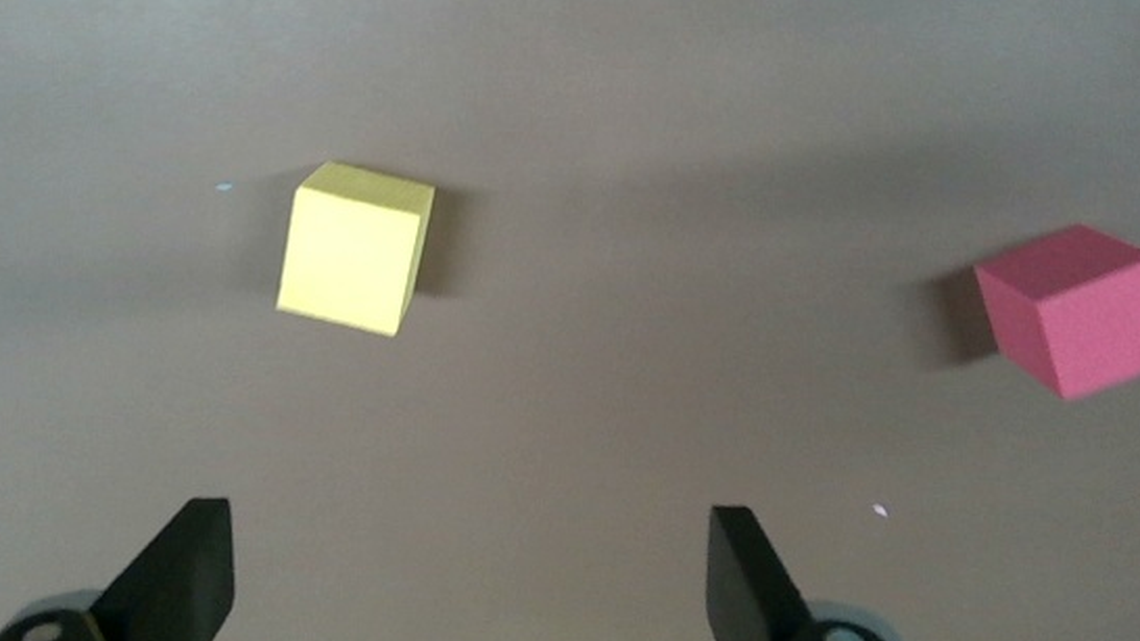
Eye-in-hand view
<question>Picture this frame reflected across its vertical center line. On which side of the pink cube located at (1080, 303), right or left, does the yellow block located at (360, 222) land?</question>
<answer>Right</answer>
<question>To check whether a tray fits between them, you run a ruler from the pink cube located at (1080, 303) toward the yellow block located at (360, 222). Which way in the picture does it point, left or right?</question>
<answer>Left</answer>
